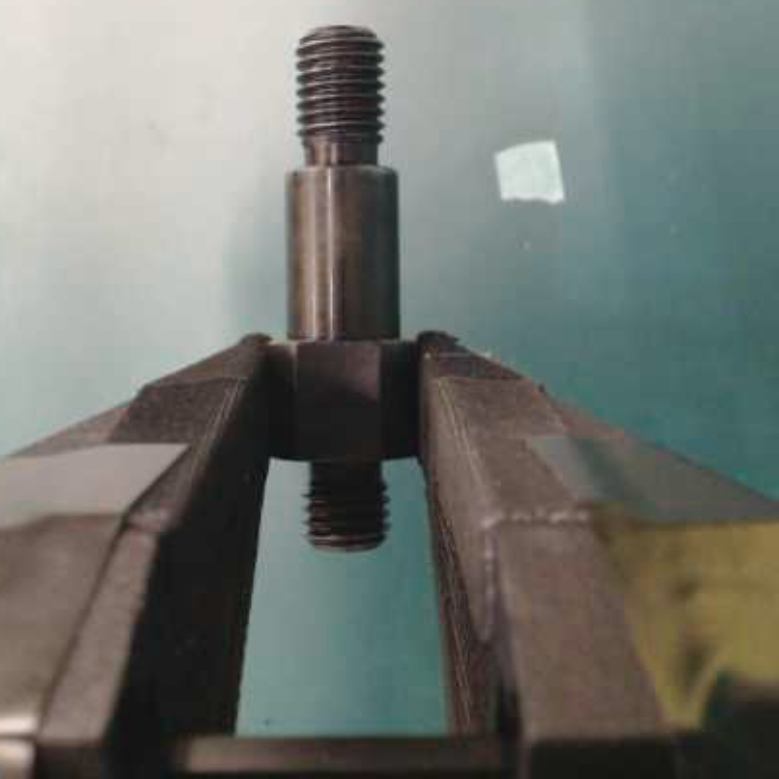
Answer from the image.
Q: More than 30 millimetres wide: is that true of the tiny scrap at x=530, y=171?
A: No
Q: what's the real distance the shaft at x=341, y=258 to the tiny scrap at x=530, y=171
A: 109 millimetres
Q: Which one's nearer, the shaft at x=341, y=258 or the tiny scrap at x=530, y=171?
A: The shaft
